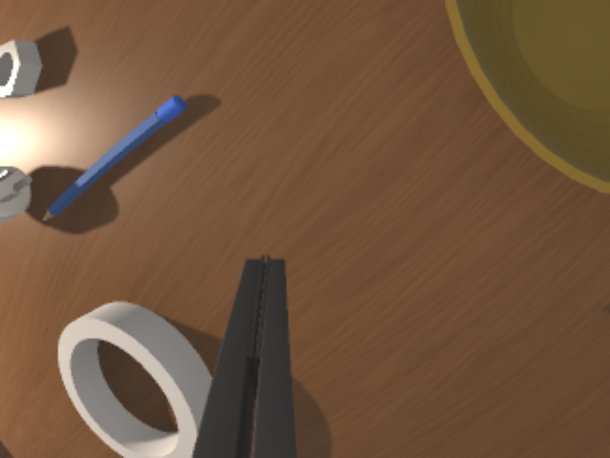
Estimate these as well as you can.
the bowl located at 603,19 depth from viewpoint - 10.1 centimetres
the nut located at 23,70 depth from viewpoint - 17.3 centimetres
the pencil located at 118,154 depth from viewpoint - 16.9 centimetres
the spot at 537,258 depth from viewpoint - 13.2 centimetres
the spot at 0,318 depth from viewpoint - 25.0 centimetres
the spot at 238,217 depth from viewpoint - 16.4 centimetres
